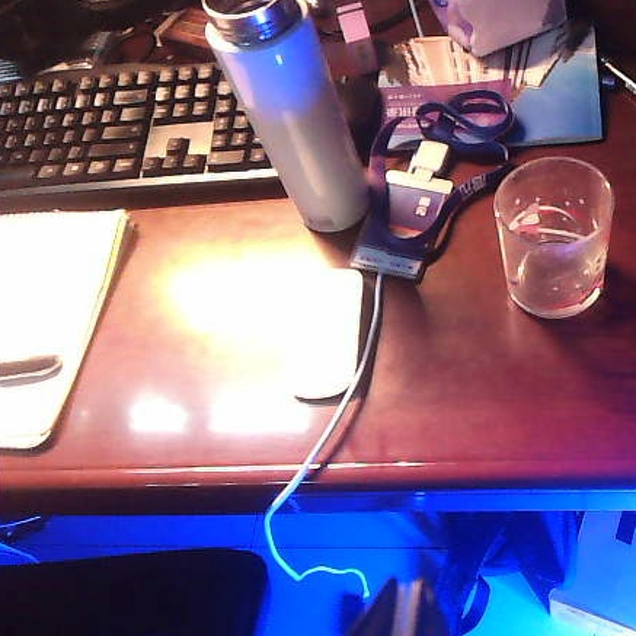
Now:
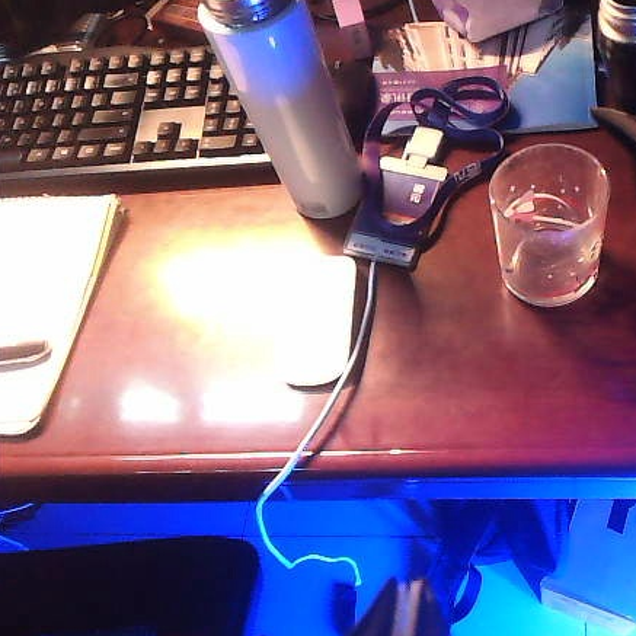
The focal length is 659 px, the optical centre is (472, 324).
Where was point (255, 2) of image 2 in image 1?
[262, 21]
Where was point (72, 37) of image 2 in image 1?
[82, 54]
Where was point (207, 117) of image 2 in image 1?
[215, 132]
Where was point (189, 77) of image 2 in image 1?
[198, 94]
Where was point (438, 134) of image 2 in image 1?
[444, 147]
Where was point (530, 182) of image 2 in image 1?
[535, 195]
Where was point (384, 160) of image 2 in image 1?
[390, 174]
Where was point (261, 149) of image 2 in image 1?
[268, 163]
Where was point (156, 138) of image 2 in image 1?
[165, 154]
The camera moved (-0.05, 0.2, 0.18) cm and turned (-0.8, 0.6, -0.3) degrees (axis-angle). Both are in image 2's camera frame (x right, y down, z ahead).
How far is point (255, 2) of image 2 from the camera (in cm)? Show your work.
Same point in image 1: (262, 21)
Lens distortion: small
With the camera's turn undone = (262, 21) rotated by (0.8, -0.6, 0.3) degrees = (255, 8)
Disparity in y = 8 - 2 = 6 px, too small to triangulate
Depth: about 40.4 cm
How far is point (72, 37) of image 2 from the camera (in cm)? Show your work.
Same point in image 1: (82, 54)
Lens distortion: small
With the camera's turn undone = (82, 54) rotated by (0.8, -0.6, 0.3) degrees = (72, 39)
Disparity in y = 39 - 37 = 2 px, too small to triangulate
Depth: about 67.7 cm
